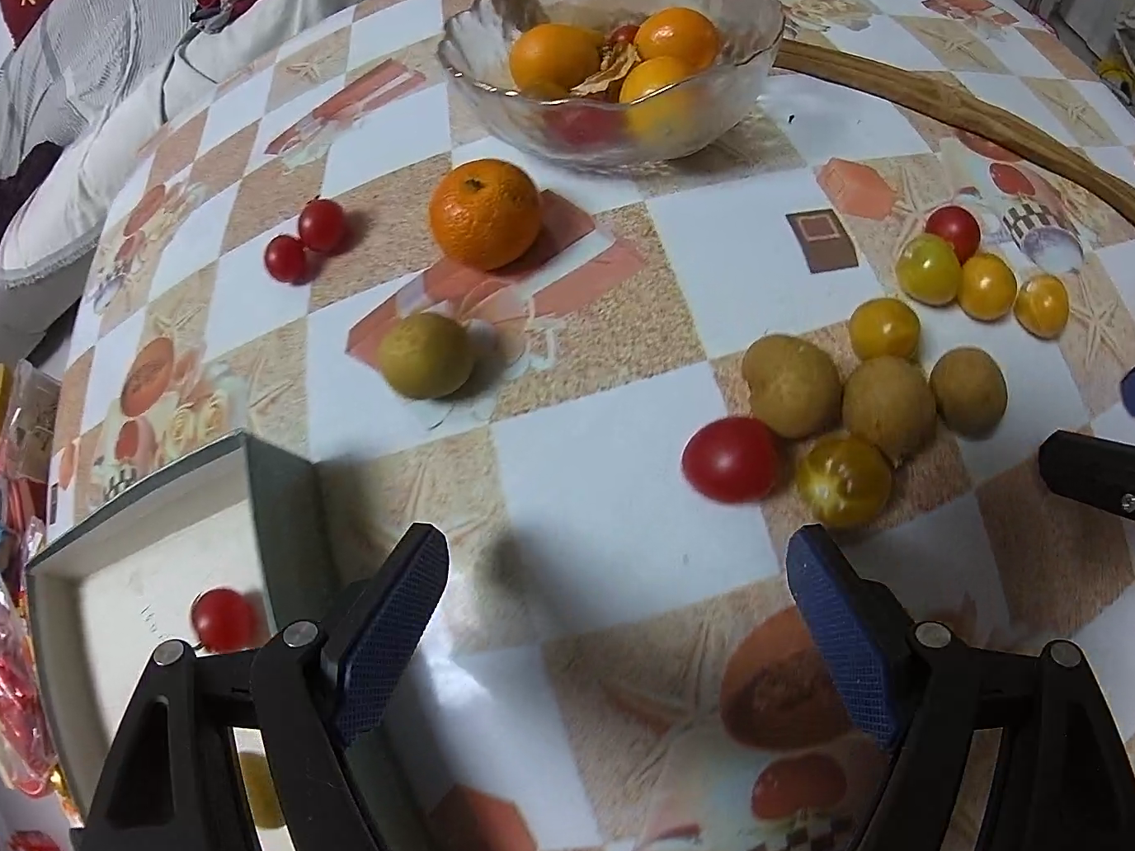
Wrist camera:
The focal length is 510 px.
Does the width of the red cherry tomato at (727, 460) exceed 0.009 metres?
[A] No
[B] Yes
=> B
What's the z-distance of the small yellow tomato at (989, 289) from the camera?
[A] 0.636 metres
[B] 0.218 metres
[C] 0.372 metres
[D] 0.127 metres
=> D
